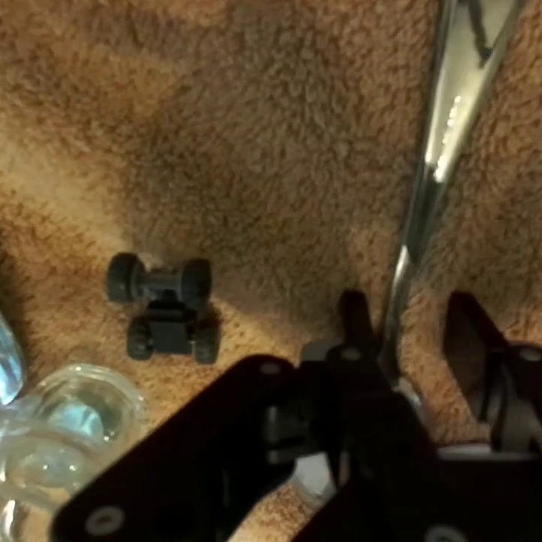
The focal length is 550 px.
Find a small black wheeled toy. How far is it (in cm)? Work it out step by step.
Pixel: (169, 307)
Opposite edges: (160, 354), (165, 268)
Apparent size = √((165 − 160)² + (354 − 268)²) = 86 px
Physical size ≈ 2.5 cm
Distance from the camera = focal length × physical size ÷ apparent size = 550 × 2.5 ÷ 86 = 16.0 cm
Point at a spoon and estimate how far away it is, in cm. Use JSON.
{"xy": [459, 112], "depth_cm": 14.2}
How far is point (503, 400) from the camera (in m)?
0.13
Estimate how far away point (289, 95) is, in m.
0.14
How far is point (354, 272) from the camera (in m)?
0.16
